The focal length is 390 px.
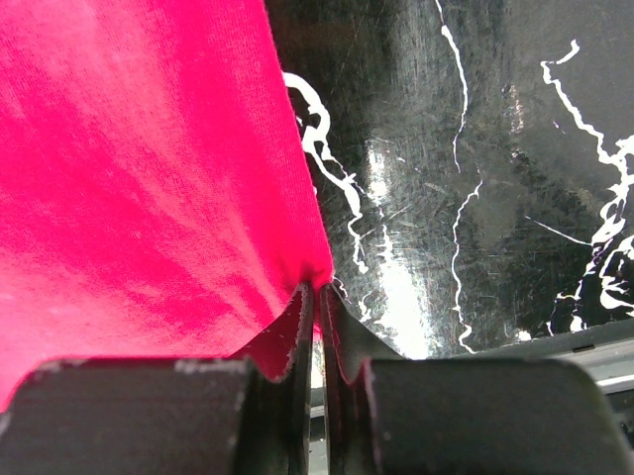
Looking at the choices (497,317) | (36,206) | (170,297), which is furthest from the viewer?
(497,317)

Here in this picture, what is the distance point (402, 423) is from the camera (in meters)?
0.037

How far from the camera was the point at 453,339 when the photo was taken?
0.174m

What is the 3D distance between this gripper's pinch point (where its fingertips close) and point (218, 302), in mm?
37

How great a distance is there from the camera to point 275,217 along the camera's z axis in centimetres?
12.7

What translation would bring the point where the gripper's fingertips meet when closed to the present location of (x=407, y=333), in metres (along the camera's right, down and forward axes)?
(0.040, 0.021, 0.021)

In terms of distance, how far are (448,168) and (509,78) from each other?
3.1cm

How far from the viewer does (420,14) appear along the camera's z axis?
0.102 meters

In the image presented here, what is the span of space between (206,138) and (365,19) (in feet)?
0.179

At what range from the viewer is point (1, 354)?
0.152 meters

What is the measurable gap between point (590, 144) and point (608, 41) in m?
0.031

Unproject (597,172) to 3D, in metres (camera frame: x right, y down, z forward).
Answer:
(0.094, -0.023, 0.130)

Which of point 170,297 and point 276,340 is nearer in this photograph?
point 276,340

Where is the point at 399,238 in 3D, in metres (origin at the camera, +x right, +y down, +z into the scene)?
(0.029, -0.001, 0.142)

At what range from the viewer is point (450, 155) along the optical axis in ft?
0.409

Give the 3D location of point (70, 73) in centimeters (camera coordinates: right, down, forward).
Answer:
(-6.6, -4.5, 10.2)

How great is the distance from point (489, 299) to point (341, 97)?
10.4cm

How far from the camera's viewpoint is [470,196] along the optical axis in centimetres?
13.3

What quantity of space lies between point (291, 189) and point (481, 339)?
114 mm

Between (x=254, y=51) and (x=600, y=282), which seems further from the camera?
(x=600, y=282)

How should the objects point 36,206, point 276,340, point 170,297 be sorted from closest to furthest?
1. point 276,340
2. point 36,206
3. point 170,297

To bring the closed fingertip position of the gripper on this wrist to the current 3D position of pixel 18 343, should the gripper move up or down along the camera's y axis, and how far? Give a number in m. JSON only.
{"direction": "down", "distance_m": 0.020}

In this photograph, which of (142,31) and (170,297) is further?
(170,297)

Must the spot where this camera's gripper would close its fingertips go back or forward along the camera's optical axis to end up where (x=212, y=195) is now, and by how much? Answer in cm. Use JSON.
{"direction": "back", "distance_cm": 2.7}

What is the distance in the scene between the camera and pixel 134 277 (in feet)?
0.446

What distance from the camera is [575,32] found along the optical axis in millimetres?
106
